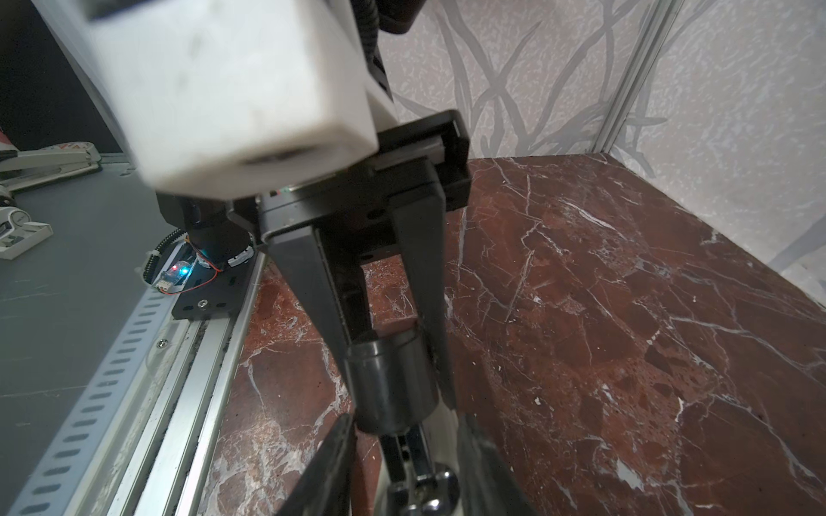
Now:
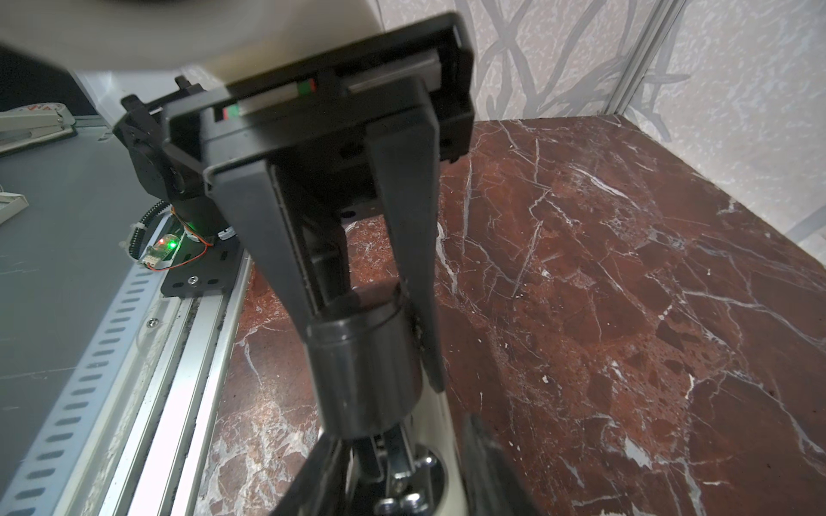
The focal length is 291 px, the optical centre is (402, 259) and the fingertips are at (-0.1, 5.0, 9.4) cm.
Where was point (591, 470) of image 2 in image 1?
[584, 492]
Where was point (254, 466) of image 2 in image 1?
[253, 484]
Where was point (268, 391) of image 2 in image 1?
[269, 410]
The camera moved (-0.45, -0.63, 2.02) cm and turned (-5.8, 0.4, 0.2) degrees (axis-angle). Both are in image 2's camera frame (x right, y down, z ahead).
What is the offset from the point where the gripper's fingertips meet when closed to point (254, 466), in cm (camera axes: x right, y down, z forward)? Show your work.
Match in image 1: (253, 484)
Lens distortion: small
Corrected for the turn = (253, 484) rotated by (5.8, -0.4, -0.2) degrees = (261, 441)
Disparity in y = 441 − 466 = -25 px
Pixels from centre = 441 − 259 = 182 px
Depth = (focal length × move down − pixels from centre × move ahead) / disparity = (291 × (-0.63) − 182 × 2.02) / (-25) = (-183.33 − 367.64) / (-25) = -550.97 / (-25) = 22.0 cm
Right of the camera ≈ -11.2 cm
Down from the camera ≈ 14.7 cm
Offset = (right, down, depth) − fingertips = (-11.2, 14.7, 22.0) − (-0.1, 5.0, 9.4) = (-11.1, 9.7, 12.6) cm
Between the fingers? no
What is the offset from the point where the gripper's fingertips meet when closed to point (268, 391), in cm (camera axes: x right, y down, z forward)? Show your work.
Match in image 1: (269, 410)
Lens distortion: small
Corrected for the turn = (269, 410) rotated by (5.8, -0.4, -0.2) degrees = (273, 375)
Disparity in y = 375 − 391 = -16 px
Pixels from centre = 375 − 259 = 116 px
Depth = (focal length × move down − pixels from centre × move ahead) / disparity = (291 × (-0.63) − 116 × 2.02) / (-16) = (-183.33 − 234.32) / (-16) = -417.65 / (-16) = 26.1 cm
Right of the camera ≈ -12.0 cm
Down from the camera ≈ 11.0 cm
Offset = (right, down, depth) − fingertips = (-12.0, 11.0, 26.1) − (-0.1, 5.0, 9.4) = (-11.9, 6.0, 16.7) cm
Between the fingers? no
